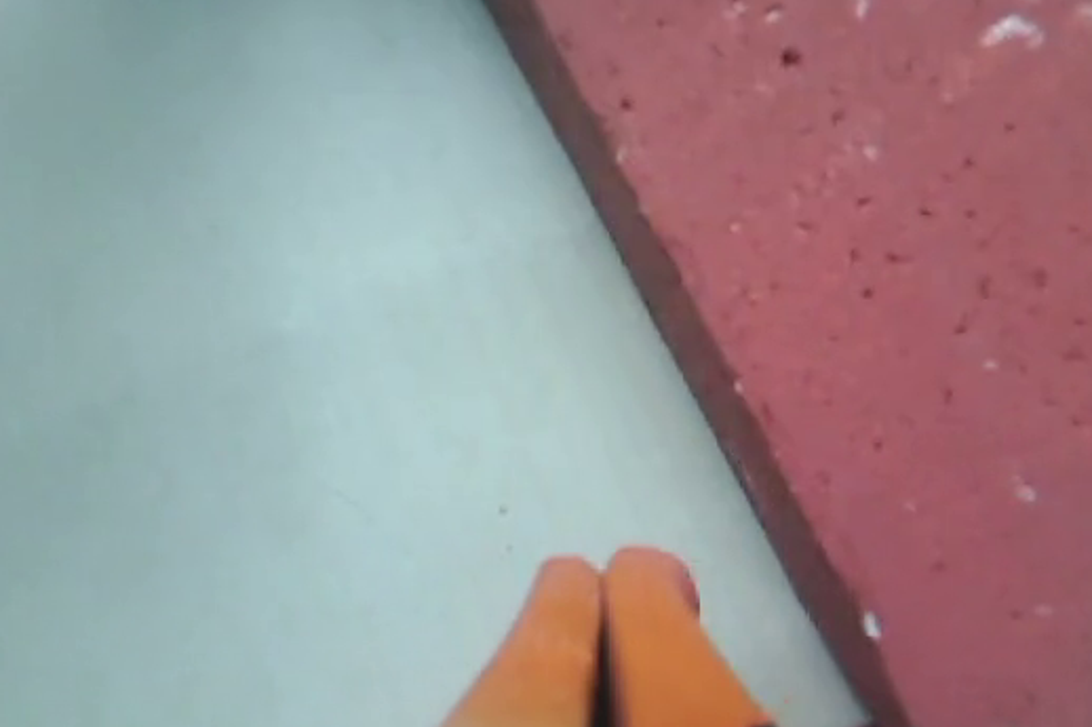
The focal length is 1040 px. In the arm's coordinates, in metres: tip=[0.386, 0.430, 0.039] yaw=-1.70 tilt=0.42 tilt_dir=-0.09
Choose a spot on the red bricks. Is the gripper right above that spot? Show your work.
Red bricks: pixel (993, 253)
Spot straight below the gripper: (609, 566)
Offset right in the image ~ 0.048 m
Offset up in the image ~ 0.047 m
Image right, in the arm's axes = (cos(yaw), sin(yaw)) = (cos(-1.70), sin(-1.70)) = (-0.129, -0.992)
Image up, in the arm's axes = (-sin(yaw), cos(yaw)) = (0.992, -0.129)
Move = offset right * image right + offset up * image up = 0.048 * (-0.129, -0.992) + 0.047 * (0.992, -0.129) = (0.040, -0.054) m
Target = tip + move = (0.386, 0.430) + (0.040, -0.054) = (0.426, 0.376) m
Length of the move = sqrt(0.040**2 + (-0.054)**2) = 0.067 m
Lined up (within 0.02 m)? 0.067 >= 0.02, so no
